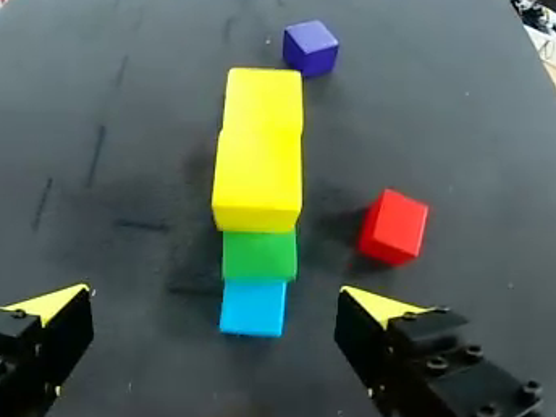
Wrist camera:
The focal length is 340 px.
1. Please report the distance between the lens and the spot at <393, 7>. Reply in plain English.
From the look of it, the spot at <393, 7> is 29.5 cm from the camera.
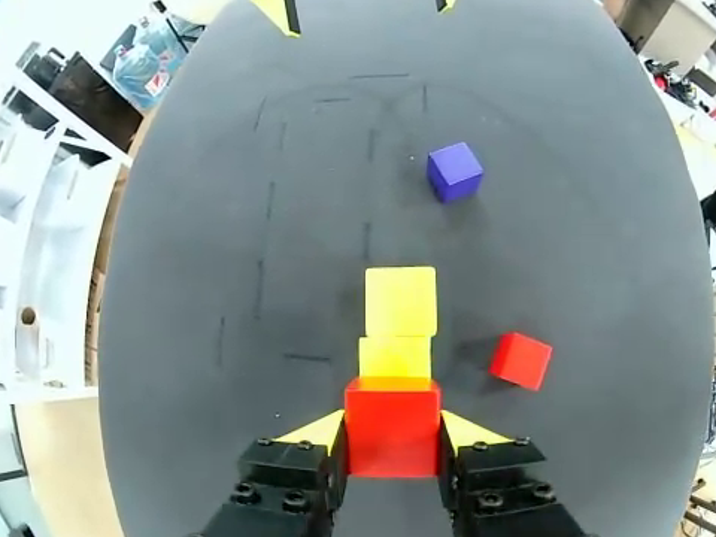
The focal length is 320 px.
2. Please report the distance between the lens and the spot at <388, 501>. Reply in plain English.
From the look of it, the spot at <388, 501> is 18.9 cm from the camera.
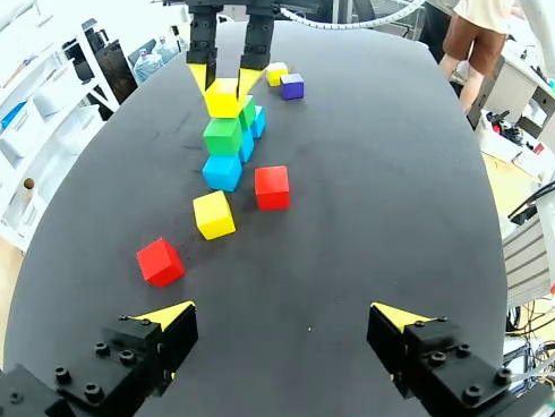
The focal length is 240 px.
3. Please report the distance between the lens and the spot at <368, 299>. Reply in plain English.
From the look of it, the spot at <368, 299> is 18.6 cm from the camera.
